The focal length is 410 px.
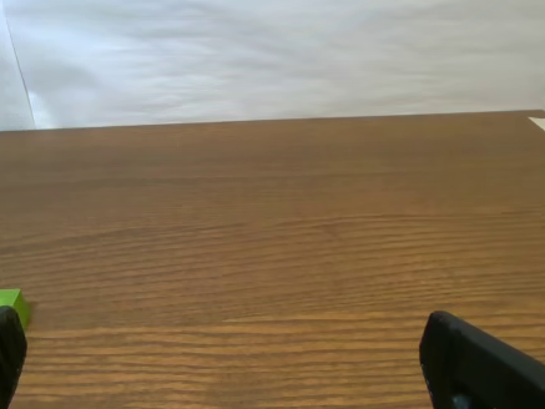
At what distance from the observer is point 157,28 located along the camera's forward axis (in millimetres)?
540

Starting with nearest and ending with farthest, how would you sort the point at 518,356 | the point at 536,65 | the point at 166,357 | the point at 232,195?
the point at 518,356, the point at 166,357, the point at 232,195, the point at 536,65

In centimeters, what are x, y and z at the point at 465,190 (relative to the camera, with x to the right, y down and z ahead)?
(21.6, -1.6, 49.2)

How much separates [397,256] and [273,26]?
0.361 meters

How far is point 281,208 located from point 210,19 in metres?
0.293

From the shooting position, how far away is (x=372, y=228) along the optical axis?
42.0cm

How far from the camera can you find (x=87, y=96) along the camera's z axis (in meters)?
0.574

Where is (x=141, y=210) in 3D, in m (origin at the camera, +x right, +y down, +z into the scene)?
(-0.141, 0.006, 0.425)

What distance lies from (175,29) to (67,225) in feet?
1.019

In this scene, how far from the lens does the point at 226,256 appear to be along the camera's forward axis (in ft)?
1.222

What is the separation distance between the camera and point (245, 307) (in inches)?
12.71

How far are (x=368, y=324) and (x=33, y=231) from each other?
1.068 ft

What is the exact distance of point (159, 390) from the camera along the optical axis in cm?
25.8

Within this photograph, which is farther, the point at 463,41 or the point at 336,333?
the point at 463,41

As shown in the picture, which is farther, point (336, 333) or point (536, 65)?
point (536, 65)

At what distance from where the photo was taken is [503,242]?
41.4cm

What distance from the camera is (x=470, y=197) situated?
1.573ft

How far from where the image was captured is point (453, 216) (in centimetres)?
44.5

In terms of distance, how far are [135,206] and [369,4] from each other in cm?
41.7

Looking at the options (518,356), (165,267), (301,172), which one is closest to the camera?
(518,356)

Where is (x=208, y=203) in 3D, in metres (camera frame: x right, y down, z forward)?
(-0.070, -0.001, 0.441)

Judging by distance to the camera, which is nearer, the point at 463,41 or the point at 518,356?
the point at 518,356

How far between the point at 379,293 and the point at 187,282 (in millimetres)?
159
